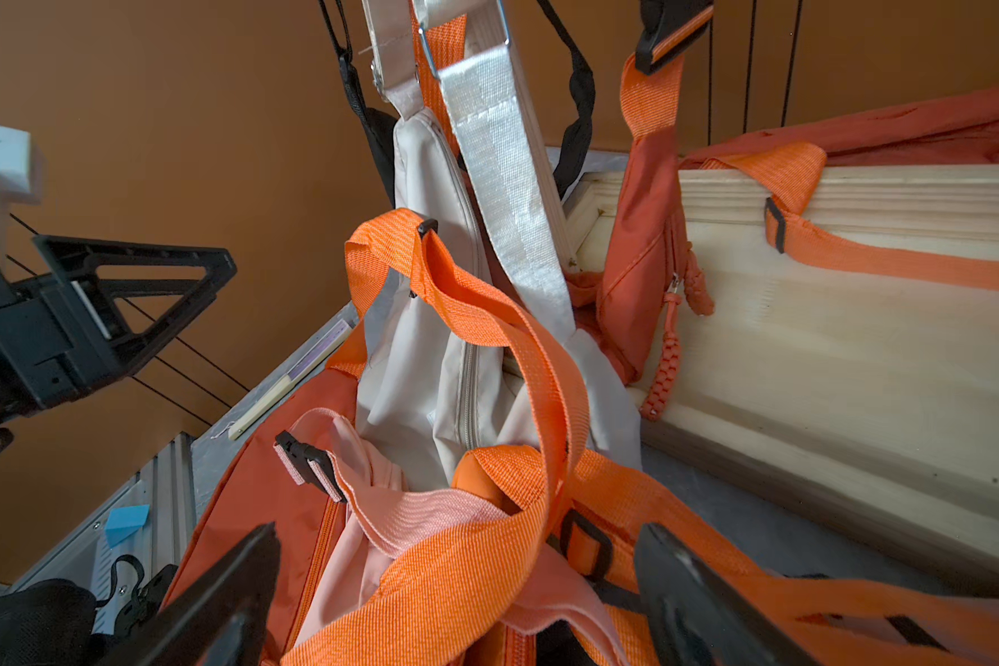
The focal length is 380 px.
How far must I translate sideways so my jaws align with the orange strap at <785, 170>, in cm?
25.5 cm right.
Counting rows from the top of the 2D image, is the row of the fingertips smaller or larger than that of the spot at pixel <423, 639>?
Smaller.
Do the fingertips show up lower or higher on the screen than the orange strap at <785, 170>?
Lower.
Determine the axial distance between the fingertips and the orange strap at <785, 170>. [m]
0.256 m.
